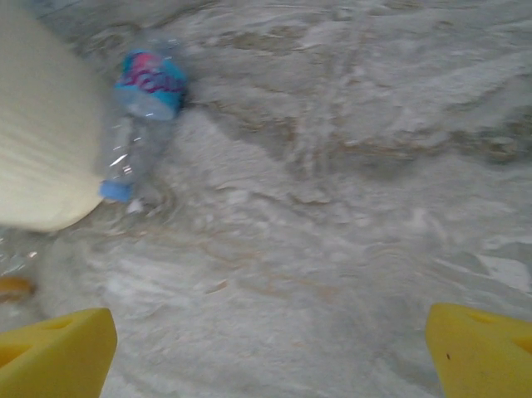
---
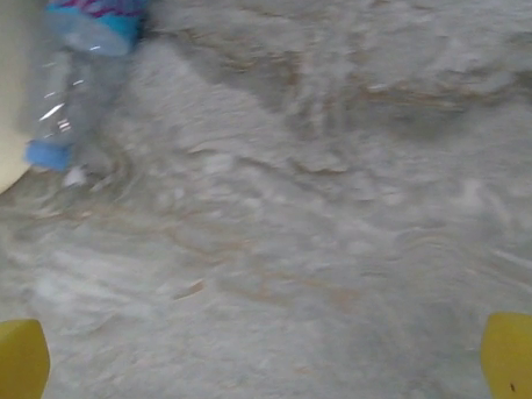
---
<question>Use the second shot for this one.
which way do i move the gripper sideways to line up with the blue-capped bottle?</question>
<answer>left</answer>
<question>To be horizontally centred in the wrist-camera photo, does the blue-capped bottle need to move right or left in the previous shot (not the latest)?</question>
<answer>right</answer>
